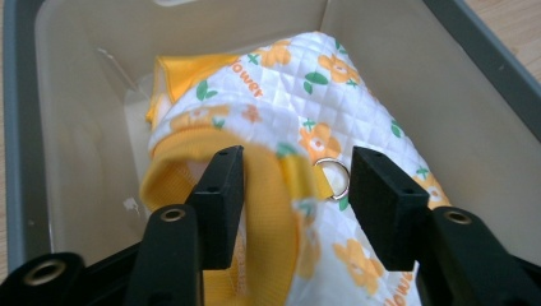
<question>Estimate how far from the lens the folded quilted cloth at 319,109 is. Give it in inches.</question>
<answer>6.6 inches</answer>
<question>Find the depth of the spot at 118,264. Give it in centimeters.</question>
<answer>6.3 centimeters</answer>
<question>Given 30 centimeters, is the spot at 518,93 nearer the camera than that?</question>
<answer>yep</answer>
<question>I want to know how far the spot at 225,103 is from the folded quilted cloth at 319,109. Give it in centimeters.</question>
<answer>5.7 centimeters</answer>
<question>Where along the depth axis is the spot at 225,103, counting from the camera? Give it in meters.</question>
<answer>0.147 meters</answer>
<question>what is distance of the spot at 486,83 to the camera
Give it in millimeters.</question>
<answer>125 millimeters</answer>
